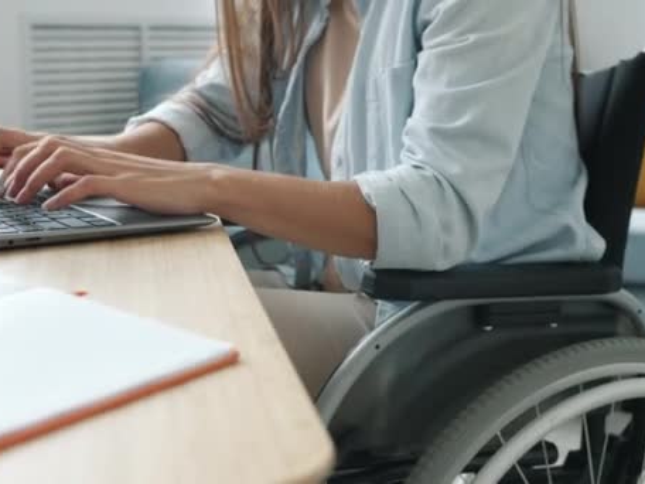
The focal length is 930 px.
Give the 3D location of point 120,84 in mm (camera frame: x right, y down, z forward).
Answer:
(-636, -498, 2920)

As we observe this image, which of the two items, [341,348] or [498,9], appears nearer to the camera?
[498,9]

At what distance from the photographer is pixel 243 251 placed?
4.18 feet

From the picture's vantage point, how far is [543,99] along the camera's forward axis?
2.89 feet

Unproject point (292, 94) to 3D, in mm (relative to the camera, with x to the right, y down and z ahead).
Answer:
(-39, -188, 1177)

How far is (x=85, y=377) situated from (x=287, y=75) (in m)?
0.83

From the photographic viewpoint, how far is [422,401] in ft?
2.86

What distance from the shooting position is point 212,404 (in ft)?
1.32

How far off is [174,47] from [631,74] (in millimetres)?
2368

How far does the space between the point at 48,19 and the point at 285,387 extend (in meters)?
2.54

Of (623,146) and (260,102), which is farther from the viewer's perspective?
(260,102)

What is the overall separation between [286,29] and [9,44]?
1.78 metres

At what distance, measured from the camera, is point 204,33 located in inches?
120

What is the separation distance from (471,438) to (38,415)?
440mm

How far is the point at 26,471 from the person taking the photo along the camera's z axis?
333 millimetres

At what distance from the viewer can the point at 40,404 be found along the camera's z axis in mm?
381

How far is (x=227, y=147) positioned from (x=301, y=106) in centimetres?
12

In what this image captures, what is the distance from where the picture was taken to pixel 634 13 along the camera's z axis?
3.31 metres

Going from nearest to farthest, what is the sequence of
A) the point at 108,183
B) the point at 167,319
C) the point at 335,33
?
the point at 167,319, the point at 108,183, the point at 335,33

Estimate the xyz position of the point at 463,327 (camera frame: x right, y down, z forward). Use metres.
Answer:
(0.13, 0.08, 0.84)

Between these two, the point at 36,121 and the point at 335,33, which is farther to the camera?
the point at 36,121

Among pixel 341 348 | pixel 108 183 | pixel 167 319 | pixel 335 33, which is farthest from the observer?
pixel 335 33

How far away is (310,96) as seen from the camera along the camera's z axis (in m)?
1.20
